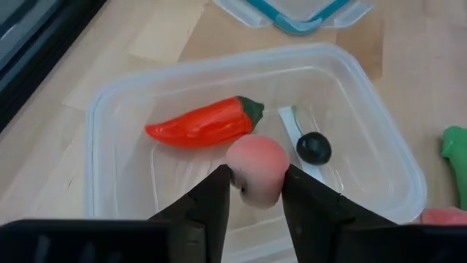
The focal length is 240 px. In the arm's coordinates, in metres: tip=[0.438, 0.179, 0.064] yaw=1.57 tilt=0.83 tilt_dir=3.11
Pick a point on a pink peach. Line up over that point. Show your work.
Pink peach: pixel (257, 169)
Where the gripper would land: (257, 175)
Offset right in the picture ~ -0.002 m
Offset up in the picture ~ -0.002 m
Picture right, in the arm's axes = (cos(yaw), sin(yaw)) = (cos(1.57), sin(1.57)) = (0.001, 1.000)
Picture up, in the arm's axes = (-sin(yaw), cos(yaw)) = (-1.000, 0.001)
Move = offset right * picture right + offset up * picture up = -0.002 * (0.001, 1.000) + (-0.002) * (-1.000, 0.001) = (0.002, -0.002) m
New position = tip + move = (0.438, 0.179) + (0.002, -0.002) = (0.440, 0.177) m
Distance to move = sqrt(0.002**2 + (-0.002)**2) = 0.003 m
Lined up before moving (within 0.02 m)? 0.003 < 0.02, so yes
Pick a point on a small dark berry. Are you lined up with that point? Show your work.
Small dark berry: pixel (313, 148)
Where the gripper would land: (257, 175)
Offset right in the picture ~ 0.046 m
Offset up in the picture ~ 0.033 m
Picture right, in the arm's axes = (cos(yaw), sin(yaw)) = (cos(1.57), sin(1.57)) = (0.001, 1.000)
Picture up, in the arm's axes = (-sin(yaw), cos(yaw)) = (-1.000, 0.001)
Move = offset right * picture right + offset up * picture up = 0.046 * (0.001, 1.000) + 0.033 * (-1.000, 0.001) = (-0.033, 0.046) m
New position = tip + move = (0.438, 0.179) + (-0.033, 0.046) = (0.405, 0.225) m
Distance to move = sqrt((-0.033)**2 + 0.046**2) = 0.057 m
Lined up (within 0.02 m)? 0.057 >= 0.02, so no
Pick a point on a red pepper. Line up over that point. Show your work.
Red pepper: pixel (201, 125)
Where the gripper would land: (257, 175)
Offset right in the picture ~ -0.033 m
Offset up in the picture ~ 0.046 m
Picture right, in the arm's axes = (cos(yaw), sin(yaw)) = (cos(1.57), sin(1.57)) = (0.001, 1.000)
Picture up, in the arm's axes = (-sin(yaw), cos(yaw)) = (-1.000, 0.001)
Move = offset right * picture right + offset up * picture up = -0.033 * (0.001, 1.000) + 0.046 * (-1.000, 0.001) = (-0.046, -0.033) m
New position = tip + move = (0.438, 0.179) + (-0.046, -0.033) = (0.392, 0.146) m
Distance to move = sqrt((-0.046)**2 + (-0.033)**2) = 0.057 m
Lined up before moving (within 0.02 m)? 0.057 >= 0.02, so no
